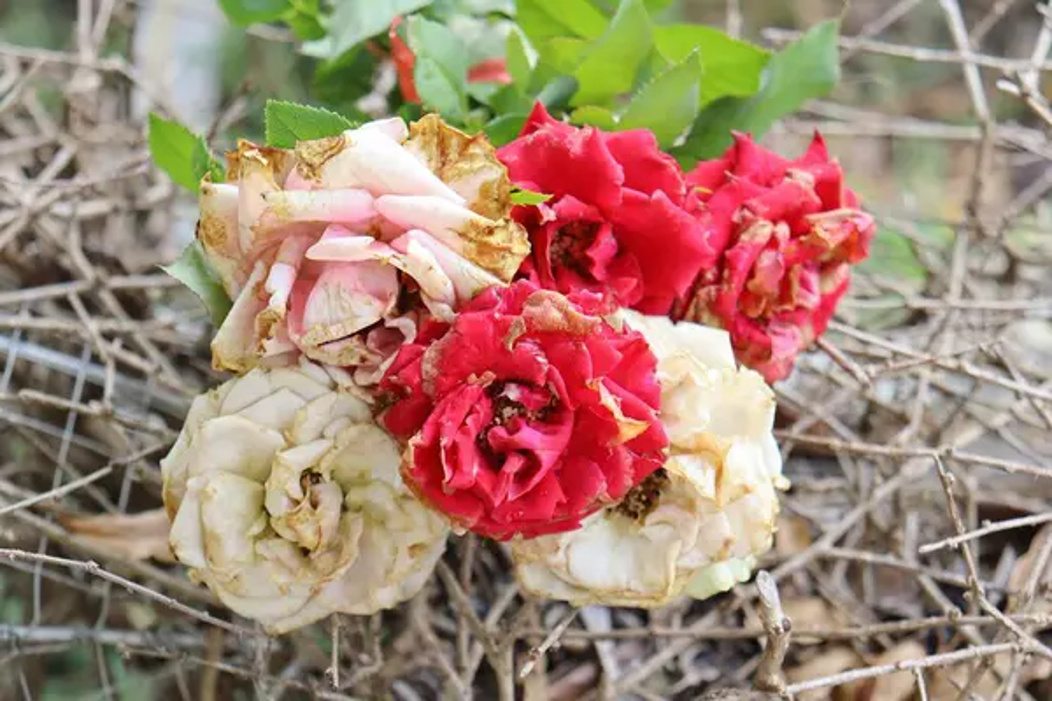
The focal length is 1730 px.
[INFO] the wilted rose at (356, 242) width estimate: 3 inches
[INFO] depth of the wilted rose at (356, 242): 19 inches
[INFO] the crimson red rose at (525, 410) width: 3 inches
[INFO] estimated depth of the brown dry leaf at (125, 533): 25 inches
